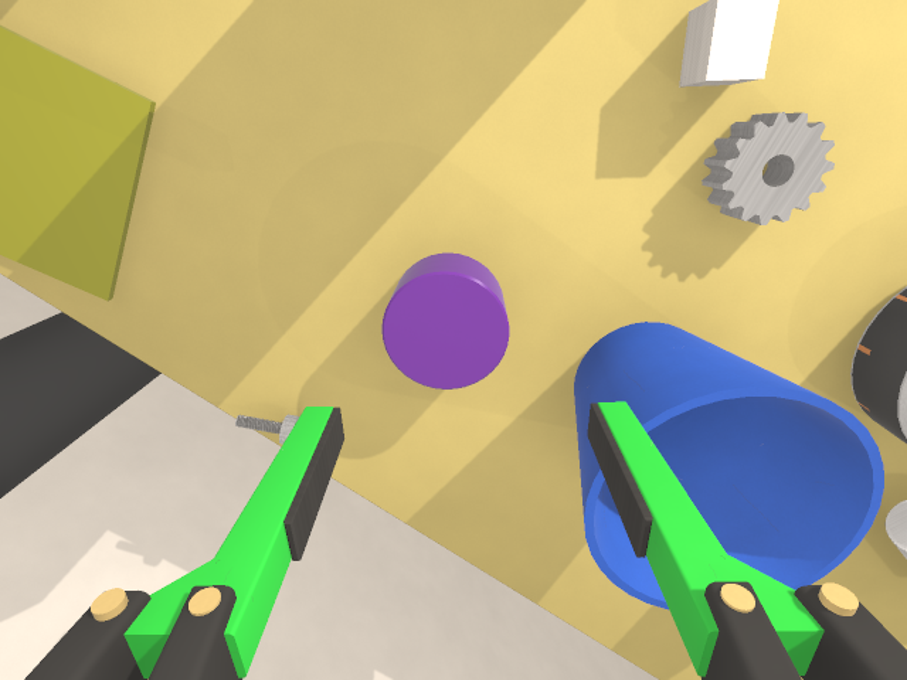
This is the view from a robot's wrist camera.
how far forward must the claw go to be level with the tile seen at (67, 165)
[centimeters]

9 cm.

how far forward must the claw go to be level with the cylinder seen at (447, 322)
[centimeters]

6 cm.

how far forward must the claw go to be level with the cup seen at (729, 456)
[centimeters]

5 cm.

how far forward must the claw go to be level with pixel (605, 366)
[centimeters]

6 cm.

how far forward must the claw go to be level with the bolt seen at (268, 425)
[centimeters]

8 cm.

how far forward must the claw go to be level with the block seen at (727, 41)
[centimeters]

7 cm.

